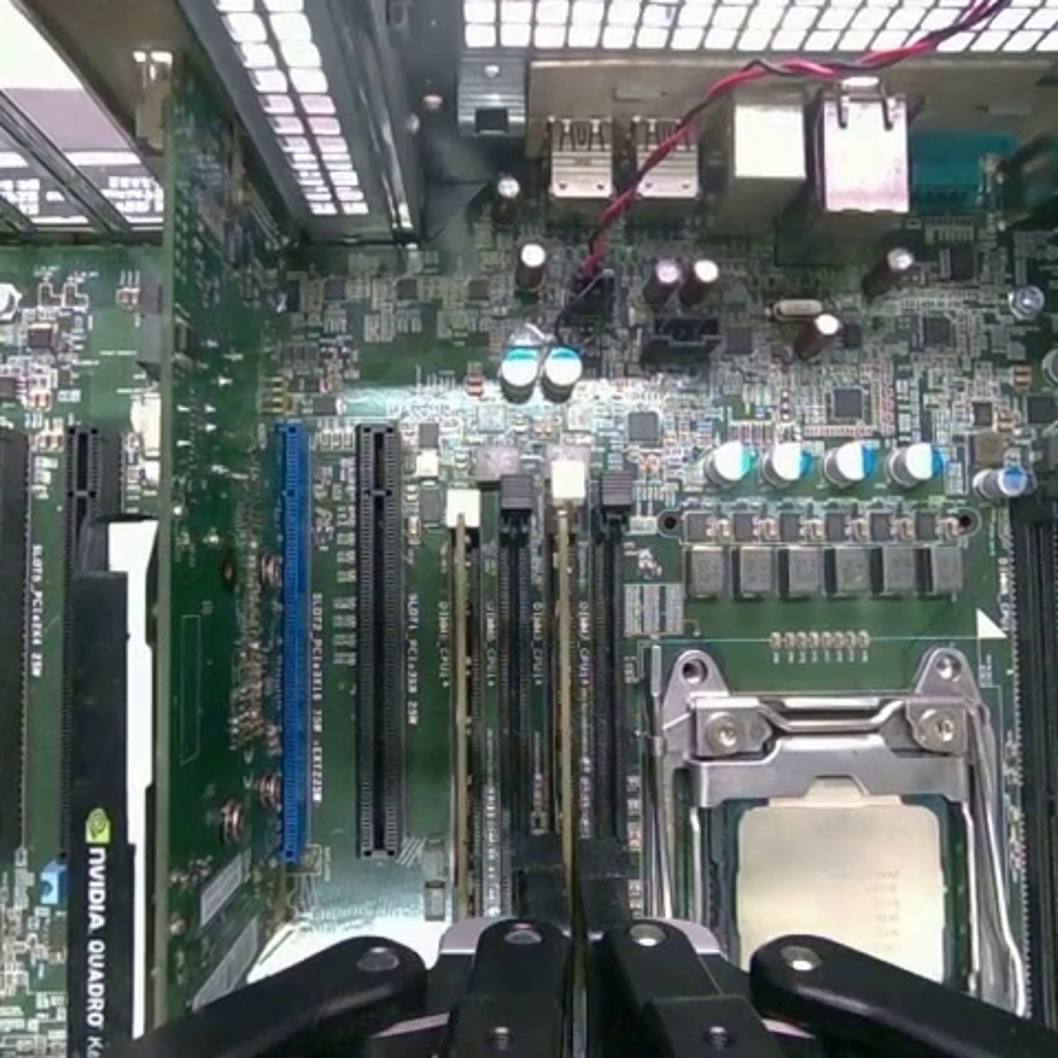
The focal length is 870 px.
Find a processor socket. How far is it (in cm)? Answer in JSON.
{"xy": [836, 838], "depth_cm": 18.2}
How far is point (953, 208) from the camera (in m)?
0.197
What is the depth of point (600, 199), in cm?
18.1
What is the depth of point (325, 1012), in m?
0.090
